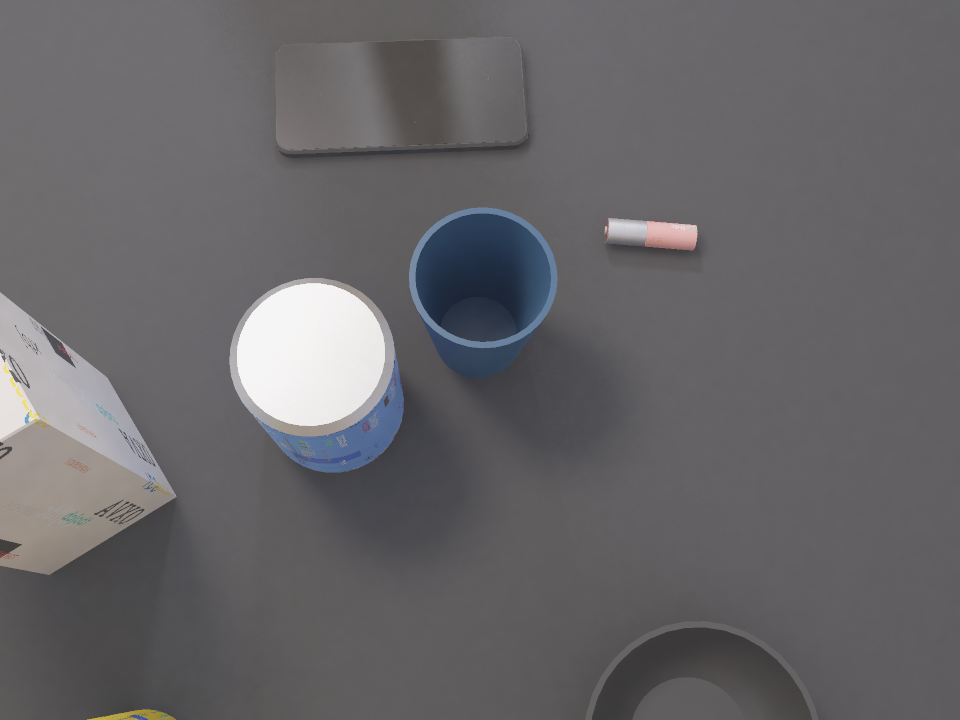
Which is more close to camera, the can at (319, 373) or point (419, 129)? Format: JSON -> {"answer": "can at (319, 373)"}
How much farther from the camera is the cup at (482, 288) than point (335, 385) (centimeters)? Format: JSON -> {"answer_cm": 11.3}
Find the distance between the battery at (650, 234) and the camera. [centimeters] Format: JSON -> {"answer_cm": 61.1}
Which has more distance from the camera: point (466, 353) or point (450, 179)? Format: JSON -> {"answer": "point (450, 179)"}
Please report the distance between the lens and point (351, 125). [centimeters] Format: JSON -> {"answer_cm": 62.9}
